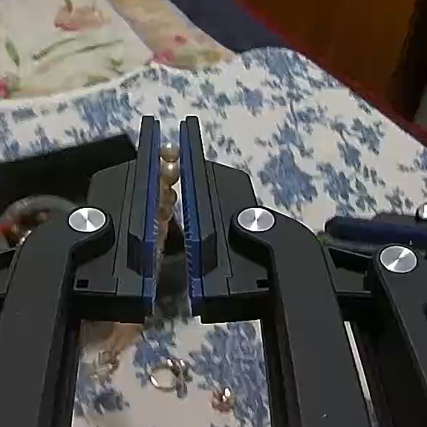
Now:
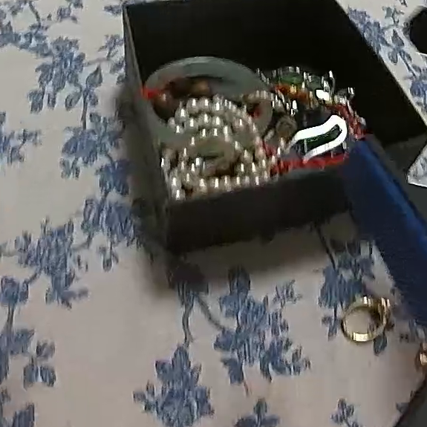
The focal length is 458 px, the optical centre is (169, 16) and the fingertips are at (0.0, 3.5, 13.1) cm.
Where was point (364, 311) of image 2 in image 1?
[167, 369]
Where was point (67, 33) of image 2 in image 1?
out of view
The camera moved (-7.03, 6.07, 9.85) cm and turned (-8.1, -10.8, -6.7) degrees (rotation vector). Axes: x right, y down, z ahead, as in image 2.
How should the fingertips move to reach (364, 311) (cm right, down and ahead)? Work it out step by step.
Match in image 1: (167, 369)
Lens distortion: too large to triangulate
Depth by eye: about 16.7 cm
Right of the camera: about 9.1 cm
Down from the camera: about 13.8 cm
Offset = (right, down, depth) - fingertips = (9.1, 13.8, 16.7) - (0.0, 3.5, 13.1) = (9.1, 10.3, 3.6) cm
Is that point where the fingertips would close? no
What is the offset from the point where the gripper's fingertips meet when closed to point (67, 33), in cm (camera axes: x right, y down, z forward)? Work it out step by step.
Match in image 1: out of view, so can't triangulate
Depth by eye: about 32.4 cm
Right of the camera = (x - centre x) * depth / focal length = (67 - 169) * 32.4 / 458 = -7.2 cm
Down from the camera = (y - centre y) * depth / focal length = (33 - 16) * 32.4 / 458 = 1.2 cm
Offset = (right, down, depth) - fingertips = (-7.2, 1.2, 32.4) - (0.0, 3.5, 13.1) = (-7.2, -2.3, 19.3) cm
Is that point where the fingertips would close? no
